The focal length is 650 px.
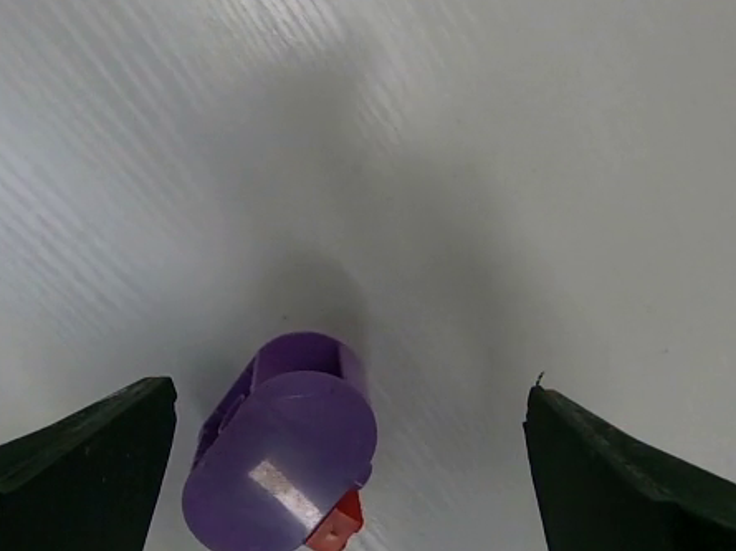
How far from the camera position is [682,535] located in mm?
71

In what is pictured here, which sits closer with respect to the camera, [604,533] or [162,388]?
[604,533]

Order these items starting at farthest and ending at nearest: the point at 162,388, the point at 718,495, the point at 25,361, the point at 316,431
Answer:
the point at 25,361
the point at 316,431
the point at 162,388
the point at 718,495

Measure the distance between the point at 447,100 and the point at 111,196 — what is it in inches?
3.84

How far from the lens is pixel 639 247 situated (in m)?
0.202

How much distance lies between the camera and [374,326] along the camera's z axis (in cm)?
20.0

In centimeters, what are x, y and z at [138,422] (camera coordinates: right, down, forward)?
(-4.6, 2.9, 12.8)

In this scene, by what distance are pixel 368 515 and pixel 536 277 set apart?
0.098m

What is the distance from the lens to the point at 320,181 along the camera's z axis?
7.38 inches

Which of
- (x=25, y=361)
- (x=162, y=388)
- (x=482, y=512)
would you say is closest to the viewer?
(x=162, y=388)

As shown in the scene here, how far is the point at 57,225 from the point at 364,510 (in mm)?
132

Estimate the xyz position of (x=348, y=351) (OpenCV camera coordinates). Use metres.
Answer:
(-0.006, 0.023, 0.194)

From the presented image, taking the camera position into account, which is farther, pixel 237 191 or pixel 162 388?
pixel 237 191

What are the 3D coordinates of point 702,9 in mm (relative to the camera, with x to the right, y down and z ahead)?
(94, -75, 186)

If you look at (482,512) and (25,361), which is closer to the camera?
(25,361)

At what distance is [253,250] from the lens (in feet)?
0.625

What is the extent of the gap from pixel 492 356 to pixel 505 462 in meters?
0.040

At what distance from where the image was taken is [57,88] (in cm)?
17.5

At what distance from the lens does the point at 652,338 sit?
0.690ft

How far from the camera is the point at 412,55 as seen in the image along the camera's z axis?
0.596ft

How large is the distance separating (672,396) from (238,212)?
0.155 meters

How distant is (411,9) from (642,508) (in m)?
0.142

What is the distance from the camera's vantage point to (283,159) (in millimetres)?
185
